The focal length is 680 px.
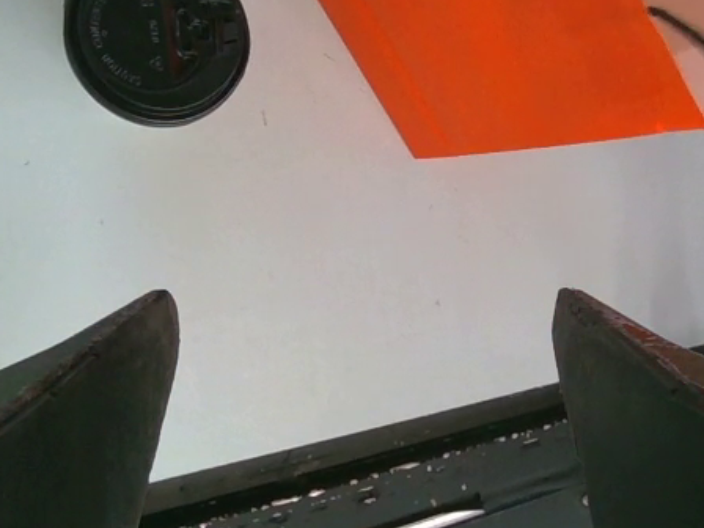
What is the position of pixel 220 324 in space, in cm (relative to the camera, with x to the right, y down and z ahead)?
(-9.0, 4.1, 47.0)

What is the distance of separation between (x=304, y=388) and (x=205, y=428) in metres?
0.074

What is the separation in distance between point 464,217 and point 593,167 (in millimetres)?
140

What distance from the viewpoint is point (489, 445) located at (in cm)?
56.7

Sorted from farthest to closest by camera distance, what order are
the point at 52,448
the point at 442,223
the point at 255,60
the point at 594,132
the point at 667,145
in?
the point at 667,145, the point at 442,223, the point at 255,60, the point at 594,132, the point at 52,448

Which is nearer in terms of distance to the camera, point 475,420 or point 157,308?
point 157,308

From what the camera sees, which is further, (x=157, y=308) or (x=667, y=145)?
(x=667, y=145)

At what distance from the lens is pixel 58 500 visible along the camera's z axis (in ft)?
0.314

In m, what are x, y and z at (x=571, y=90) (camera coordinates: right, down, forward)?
(0.107, -0.085, 0.321)

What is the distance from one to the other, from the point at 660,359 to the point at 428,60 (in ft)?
1.107

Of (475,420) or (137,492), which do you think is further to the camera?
(475,420)

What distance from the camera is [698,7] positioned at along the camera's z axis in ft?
0.888

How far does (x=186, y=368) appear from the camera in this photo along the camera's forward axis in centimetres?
46.4

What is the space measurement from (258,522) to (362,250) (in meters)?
0.208

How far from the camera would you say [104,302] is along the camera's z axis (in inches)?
17.29

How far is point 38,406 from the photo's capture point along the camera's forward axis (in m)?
0.089

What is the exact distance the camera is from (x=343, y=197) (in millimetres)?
496

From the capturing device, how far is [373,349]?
1.699 feet

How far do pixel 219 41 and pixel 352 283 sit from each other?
0.222m

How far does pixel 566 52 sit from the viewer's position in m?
0.307

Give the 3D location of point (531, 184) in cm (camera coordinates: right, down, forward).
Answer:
(15.2, -6.7, 56.1)

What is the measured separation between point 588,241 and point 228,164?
0.325 m

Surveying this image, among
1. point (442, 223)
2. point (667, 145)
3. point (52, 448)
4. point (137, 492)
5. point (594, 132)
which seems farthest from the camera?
point (667, 145)
